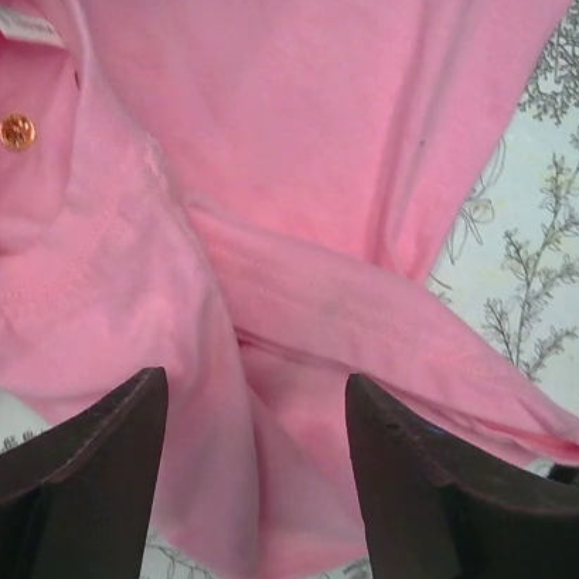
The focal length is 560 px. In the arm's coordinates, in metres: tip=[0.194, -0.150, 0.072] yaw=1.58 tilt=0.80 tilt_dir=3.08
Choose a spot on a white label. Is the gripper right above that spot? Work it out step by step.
White label: pixel (20, 27)
Going straight down, the gripper lands at: (251, 374)
Offset right in the image: about -0.068 m
Offset up in the image: about 0.101 m
Image right, in the arm's axes = (cos(yaw), sin(yaw)) = (cos(1.58), sin(1.58)) = (-0.009, 1.000)
Image up, in the arm's axes = (-sin(yaw), cos(yaw)) = (-1.000, -0.009)
Move = offset right * image right + offset up * image up = -0.068 * (-0.009, 1.000) + 0.101 * (-1.000, -0.009) = (-0.100, -0.069) m
New position = tip + move = (0.194, -0.150) + (-0.100, -0.069) = (0.094, -0.219) m
Distance to move = sqrt((-0.100)^2 + (-0.069)^2) = 0.121 m
Lined up (within 0.02 m)? 0.121 >= 0.02, so no
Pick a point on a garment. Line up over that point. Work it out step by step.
Garment: pixel (247, 248)
Going straight down, the gripper lands at: (251, 374)
Offset right in the image: about -0.002 m
Offset up in the image: about 0.037 m
Image right, in the arm's axes = (cos(yaw), sin(yaw)) = (cos(1.58), sin(1.58)) = (-0.009, 1.000)
Image up, in the arm's axes = (-sin(yaw), cos(yaw)) = (-1.000, -0.009)
Move = offset right * image right + offset up * image up = -0.002 * (-0.009, 1.000) + 0.037 * (-1.000, -0.009) = (-0.037, -0.002) m
New position = tip + move = (0.194, -0.150) + (-0.037, -0.002) = (0.157, -0.152) m
Distance to move = sqrt((-0.037)^2 + (-0.002)^2) = 0.037 m
Lined up already (within 0.02 m)? 0.037 >= 0.02, so no
